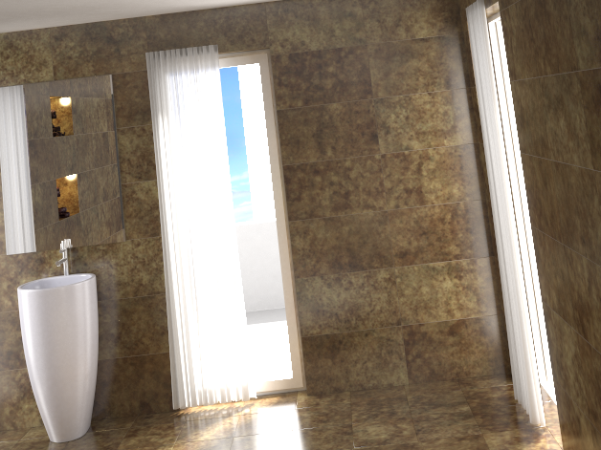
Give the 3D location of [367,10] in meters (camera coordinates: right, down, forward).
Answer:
(0.44, -1.37, 5.27)

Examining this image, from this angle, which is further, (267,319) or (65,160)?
(267,319)

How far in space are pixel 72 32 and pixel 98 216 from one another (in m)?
1.21

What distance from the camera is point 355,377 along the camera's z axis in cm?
559

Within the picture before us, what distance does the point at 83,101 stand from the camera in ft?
17.7

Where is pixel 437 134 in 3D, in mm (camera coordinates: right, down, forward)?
(886, -573, 5362)

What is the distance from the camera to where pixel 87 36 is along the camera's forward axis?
17.6ft

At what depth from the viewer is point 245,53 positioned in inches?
215

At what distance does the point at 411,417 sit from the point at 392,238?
1048 mm

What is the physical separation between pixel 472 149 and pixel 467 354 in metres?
1.27

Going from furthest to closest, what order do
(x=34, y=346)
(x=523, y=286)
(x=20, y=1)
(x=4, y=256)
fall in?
(x=4, y=256) > (x=34, y=346) > (x=523, y=286) > (x=20, y=1)

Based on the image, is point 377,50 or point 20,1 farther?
point 377,50

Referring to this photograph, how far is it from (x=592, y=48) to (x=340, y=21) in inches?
108

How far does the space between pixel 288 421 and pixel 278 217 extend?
1201 millimetres

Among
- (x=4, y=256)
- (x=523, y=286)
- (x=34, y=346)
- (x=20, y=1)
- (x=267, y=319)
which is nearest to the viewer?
(x=20, y=1)

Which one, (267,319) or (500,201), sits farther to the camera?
(267,319)

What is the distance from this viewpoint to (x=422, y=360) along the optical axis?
5557 millimetres

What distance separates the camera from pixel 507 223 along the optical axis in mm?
4544

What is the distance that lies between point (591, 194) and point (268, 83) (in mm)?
2815

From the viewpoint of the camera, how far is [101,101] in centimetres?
541

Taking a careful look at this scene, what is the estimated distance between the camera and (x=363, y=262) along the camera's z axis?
5489mm

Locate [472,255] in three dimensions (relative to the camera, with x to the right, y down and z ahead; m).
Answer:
(1.09, 0.18, 5.46)

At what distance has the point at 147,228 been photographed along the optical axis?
552 centimetres
